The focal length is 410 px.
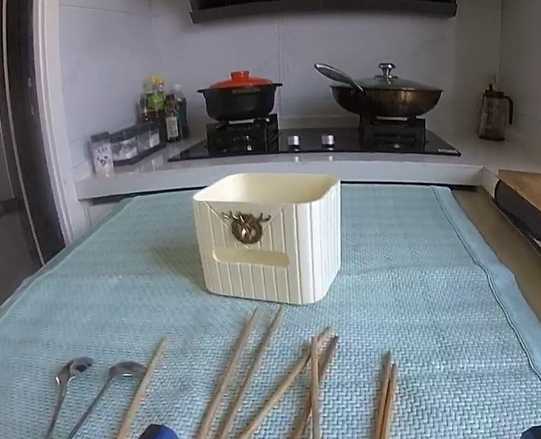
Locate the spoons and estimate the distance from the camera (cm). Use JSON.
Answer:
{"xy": [55, 417], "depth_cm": 33.1}

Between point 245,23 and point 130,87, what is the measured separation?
458mm

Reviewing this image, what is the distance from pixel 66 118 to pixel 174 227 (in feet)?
1.73

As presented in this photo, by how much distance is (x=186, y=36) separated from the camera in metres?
1.43

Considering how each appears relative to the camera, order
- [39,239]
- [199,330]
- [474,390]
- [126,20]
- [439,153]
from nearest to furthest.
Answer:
[474,390] < [199,330] < [439,153] < [39,239] < [126,20]

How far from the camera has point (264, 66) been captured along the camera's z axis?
1.43 metres

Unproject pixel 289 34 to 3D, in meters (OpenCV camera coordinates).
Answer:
(0.041, -0.675, 1.378)

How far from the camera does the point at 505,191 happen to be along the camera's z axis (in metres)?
0.68

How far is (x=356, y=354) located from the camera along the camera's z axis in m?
0.38

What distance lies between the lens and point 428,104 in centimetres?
105.8

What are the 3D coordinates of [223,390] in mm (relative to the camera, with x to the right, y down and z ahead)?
(-46, 151, 344)

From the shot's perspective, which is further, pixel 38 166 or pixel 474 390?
pixel 38 166

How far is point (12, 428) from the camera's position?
318mm

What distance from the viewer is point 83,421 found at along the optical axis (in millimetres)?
326

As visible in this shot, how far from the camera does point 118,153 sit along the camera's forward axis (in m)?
1.14

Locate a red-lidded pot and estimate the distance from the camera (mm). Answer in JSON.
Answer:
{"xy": [241, 96], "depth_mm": 1149}

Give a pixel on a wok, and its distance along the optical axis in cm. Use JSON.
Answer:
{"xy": [387, 96], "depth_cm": 102.1}

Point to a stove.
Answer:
(314, 139)

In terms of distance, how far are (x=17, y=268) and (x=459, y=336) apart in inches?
48.92

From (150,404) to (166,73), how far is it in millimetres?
1395

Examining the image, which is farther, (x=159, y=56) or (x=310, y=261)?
(x=159, y=56)

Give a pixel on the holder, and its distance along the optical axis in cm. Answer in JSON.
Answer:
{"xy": [267, 239], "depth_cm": 46.1}
